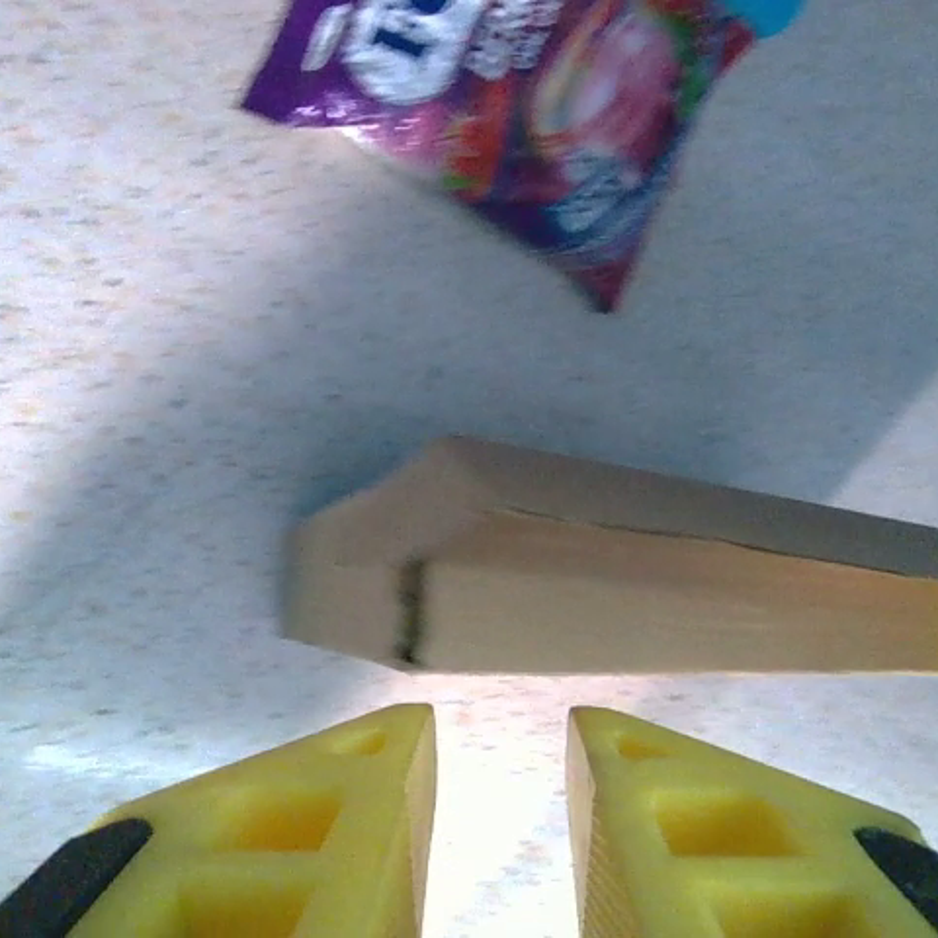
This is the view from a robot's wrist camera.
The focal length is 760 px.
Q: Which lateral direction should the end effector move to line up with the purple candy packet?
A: right
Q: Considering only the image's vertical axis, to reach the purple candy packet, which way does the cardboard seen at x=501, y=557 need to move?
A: up
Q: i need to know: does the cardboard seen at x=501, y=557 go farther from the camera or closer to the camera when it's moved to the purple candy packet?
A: farther
